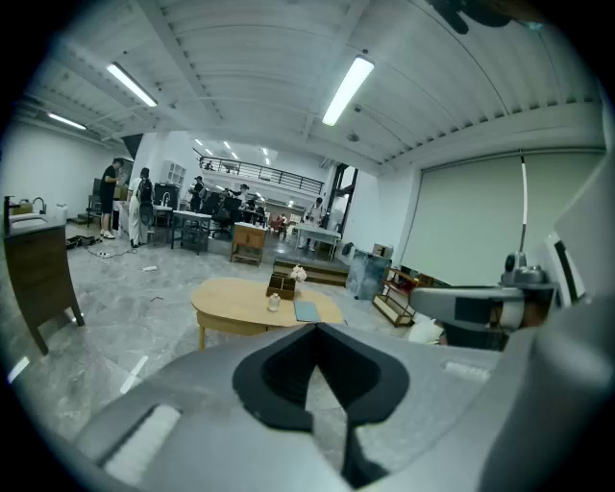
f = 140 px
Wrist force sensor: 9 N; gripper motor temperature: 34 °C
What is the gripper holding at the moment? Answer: Nothing.
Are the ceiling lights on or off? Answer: The ceiling lights are on.
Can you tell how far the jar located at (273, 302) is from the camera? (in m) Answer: ~0.80m
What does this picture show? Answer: A fisheye view past a dark-tipped gripper shows a large indoor workspace with a rounded wooden table, other furniture, and several people in the background.
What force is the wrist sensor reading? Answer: The wrist force sensor reads 9 N.
